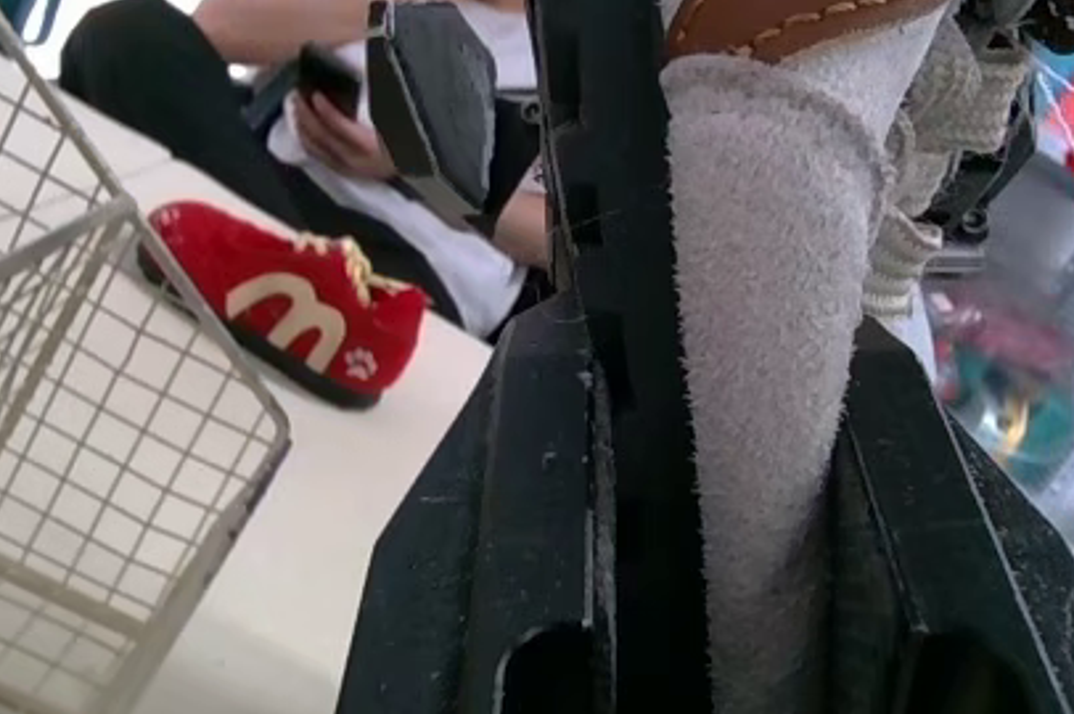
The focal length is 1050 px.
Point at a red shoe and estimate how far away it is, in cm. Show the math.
Location: (305, 302)
Endpoints: (166, 206), (405, 366)
Size in pixels = √((405 − 166)² + (366 − 206)²) = 288 px
True size ≈ 14.9 cm
Depth = focal length × true size ÷ size in pixels = 1050 × 14.9 ÷ 288 = 54.3 cm
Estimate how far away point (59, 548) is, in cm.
34.6
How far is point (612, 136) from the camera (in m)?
0.080
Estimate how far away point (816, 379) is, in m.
0.067
